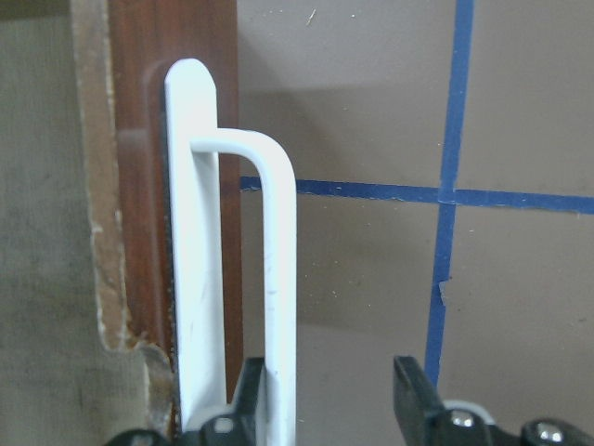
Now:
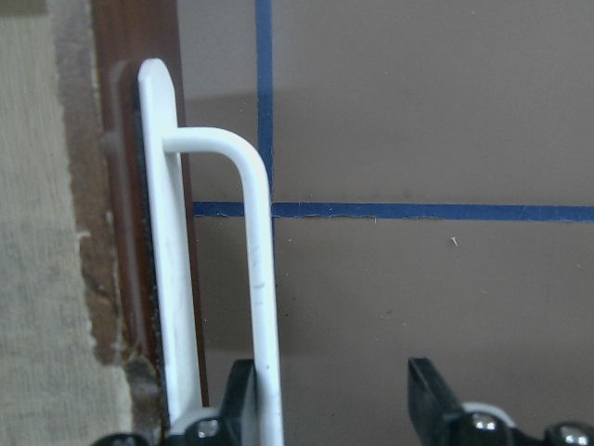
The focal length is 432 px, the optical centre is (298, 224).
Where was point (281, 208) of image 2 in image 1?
[465, 195]
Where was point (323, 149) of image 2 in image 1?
[522, 132]
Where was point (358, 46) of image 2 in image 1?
[579, 15]
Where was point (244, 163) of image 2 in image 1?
moved
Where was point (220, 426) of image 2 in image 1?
on the gripper
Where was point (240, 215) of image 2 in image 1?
[418, 200]
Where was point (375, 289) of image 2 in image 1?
[568, 292]
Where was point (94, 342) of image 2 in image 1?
moved
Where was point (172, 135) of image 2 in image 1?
moved
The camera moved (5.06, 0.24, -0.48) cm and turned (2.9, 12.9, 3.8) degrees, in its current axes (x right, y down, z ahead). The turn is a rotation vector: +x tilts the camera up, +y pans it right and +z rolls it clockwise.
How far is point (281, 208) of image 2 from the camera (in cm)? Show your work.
Same point in image 1: (465, 195)
Lens distortion: small
With the camera's turn undone = (465, 195) rotated by (-2.9, -12.9, -3.8) degrees = (359, 211)
Parallax in x = 359 - 281 = 78 px
Pixels from centre = 359 - 298 = 61 px
Depth = (focal length · move right - pixels from centre · move ahead) / parallax = (432 · 5.06 - 61 · (-0.48)) / 78 = (2185.92 - (-29.28)) / 78 = 2215.2 / 78 = 28.4 cm
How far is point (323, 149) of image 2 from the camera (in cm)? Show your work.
Same point in image 1: (522, 132)
Lens distortion: small
With the camera's turn undone = (522, 132) rotated by (-2.9, -12.9, -3.8) degrees = (403, 151)
Parallax in x = 403 - 323 = 80 px
Pixels from centre = 403 - 298 = 105 px
Depth = (focal length · move right - pixels from centre · move ahead) / parallax = (432 · 5.06 - 105 · (-0.48)) / 80 = (2185.92 - (-50.4)) / 80 = 2236.32 / 80 = 28.0 cm
